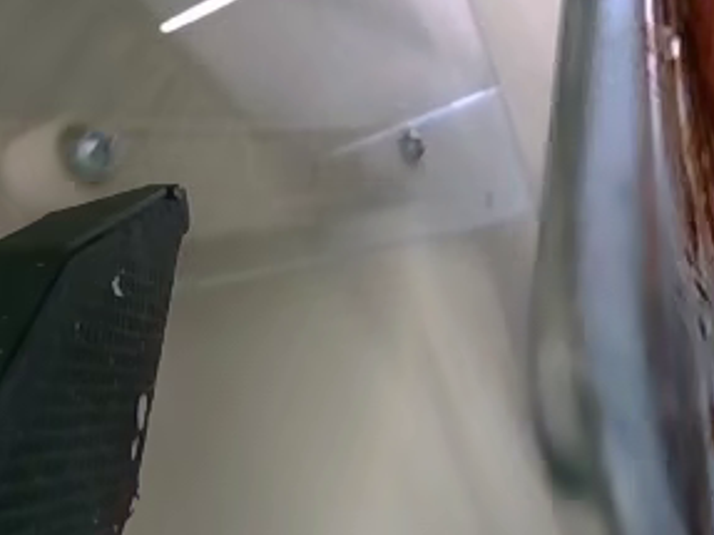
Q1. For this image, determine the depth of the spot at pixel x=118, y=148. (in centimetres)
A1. Somewhere near 18.0 centimeters.

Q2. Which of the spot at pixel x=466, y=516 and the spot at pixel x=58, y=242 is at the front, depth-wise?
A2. Going with the spot at pixel x=58, y=242.

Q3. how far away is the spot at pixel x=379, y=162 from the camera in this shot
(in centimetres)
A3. 27.3 centimeters, roughly.

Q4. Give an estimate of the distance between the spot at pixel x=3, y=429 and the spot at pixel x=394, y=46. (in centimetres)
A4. Estimated: 25.4 centimeters.

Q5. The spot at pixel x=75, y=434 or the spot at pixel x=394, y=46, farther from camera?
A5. I think the spot at pixel x=394, y=46.

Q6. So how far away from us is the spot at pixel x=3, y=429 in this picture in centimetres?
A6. 6.7 centimeters from the camera.

